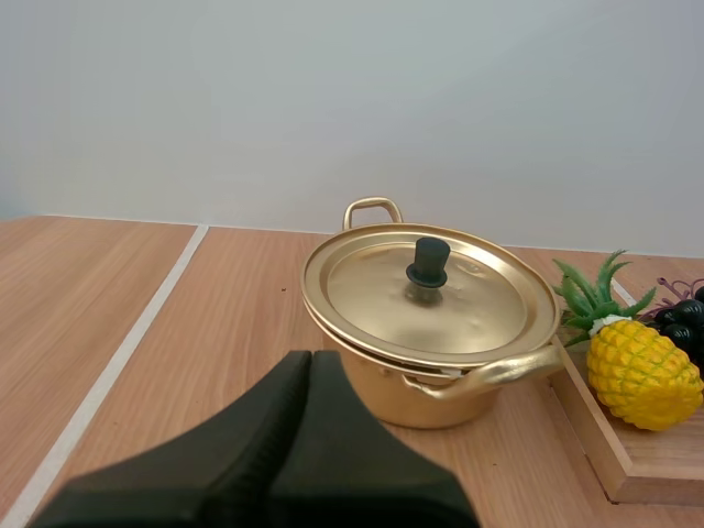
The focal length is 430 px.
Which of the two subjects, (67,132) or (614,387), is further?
(67,132)

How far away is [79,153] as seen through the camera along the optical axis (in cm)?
44.2

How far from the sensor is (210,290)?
38.5 cm

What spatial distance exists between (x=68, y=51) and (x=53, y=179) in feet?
0.459

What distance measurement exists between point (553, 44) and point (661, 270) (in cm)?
28.6

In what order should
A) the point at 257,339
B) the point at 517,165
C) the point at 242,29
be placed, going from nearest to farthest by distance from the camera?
the point at 257,339 → the point at 242,29 → the point at 517,165

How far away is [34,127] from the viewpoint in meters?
0.427

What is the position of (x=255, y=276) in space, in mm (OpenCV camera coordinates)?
(-100, 15, 411)

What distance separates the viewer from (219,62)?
1.304 ft

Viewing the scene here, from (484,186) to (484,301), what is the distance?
22.7 centimetres

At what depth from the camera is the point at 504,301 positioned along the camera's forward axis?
0.281 meters

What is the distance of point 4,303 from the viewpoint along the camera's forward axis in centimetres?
34.6

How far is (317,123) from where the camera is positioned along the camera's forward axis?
429mm

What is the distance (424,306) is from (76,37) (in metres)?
0.396

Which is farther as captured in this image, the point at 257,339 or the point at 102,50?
the point at 102,50

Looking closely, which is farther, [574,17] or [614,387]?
[574,17]

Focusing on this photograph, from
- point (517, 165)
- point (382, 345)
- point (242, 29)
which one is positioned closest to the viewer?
point (382, 345)

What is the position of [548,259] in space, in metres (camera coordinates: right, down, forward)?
(0.216, -0.003, 0.487)

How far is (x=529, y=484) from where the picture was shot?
0.246 meters

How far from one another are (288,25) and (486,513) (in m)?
0.404

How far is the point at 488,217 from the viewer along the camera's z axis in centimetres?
48.7

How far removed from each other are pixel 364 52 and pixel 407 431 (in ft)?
1.077

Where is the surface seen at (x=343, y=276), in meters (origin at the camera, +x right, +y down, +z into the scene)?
(-0.011, 0.011, 0.296)
